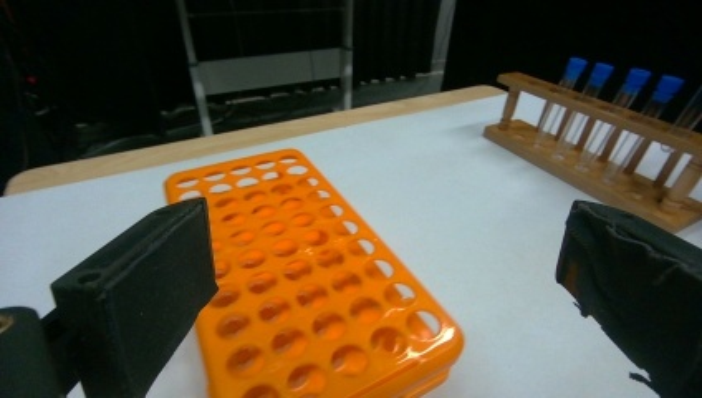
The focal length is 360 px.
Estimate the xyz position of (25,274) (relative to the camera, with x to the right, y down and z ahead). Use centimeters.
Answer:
(-25.1, 5.8, 27.5)

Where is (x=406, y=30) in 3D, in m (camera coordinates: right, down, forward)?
(0.384, -1.172, 2.488)

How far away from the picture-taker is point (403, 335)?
0.611 feet

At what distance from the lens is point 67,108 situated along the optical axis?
1.688m

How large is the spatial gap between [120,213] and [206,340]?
223 mm

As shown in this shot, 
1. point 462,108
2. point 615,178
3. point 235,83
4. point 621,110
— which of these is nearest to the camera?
point 621,110

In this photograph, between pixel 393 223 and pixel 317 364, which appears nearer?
pixel 317 364

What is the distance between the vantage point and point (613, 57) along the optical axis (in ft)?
3.184

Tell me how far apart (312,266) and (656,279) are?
18.3 cm

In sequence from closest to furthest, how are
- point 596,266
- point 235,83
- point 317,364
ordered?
point 596,266, point 317,364, point 235,83

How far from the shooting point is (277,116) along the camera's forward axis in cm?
206.5

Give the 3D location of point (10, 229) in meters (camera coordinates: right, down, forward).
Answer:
(-0.302, 0.027, 0.316)

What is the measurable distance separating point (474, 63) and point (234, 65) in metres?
1.070

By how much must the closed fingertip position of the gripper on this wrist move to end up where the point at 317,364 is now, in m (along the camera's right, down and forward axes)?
(-0.026, 0.072, 0.060)

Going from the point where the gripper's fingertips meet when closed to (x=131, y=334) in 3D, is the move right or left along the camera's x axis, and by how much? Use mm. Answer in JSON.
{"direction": "left", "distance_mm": 47}

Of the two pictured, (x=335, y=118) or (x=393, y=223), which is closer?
(x=393, y=223)

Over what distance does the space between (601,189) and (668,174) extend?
6.5 cm

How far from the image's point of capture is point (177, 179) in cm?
30.3

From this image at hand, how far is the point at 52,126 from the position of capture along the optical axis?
1.458 metres

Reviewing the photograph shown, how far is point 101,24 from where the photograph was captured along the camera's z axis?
1.377 metres

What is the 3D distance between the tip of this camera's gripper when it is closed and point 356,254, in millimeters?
130

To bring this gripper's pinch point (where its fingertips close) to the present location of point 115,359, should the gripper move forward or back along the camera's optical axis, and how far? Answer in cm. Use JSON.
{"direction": "back", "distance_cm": 5.5}

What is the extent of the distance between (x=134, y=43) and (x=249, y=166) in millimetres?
1412

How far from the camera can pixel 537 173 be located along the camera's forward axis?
0.427 meters

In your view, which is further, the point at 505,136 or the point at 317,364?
the point at 505,136

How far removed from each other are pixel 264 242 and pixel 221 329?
0.067m

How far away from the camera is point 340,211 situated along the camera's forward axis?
0.932 ft
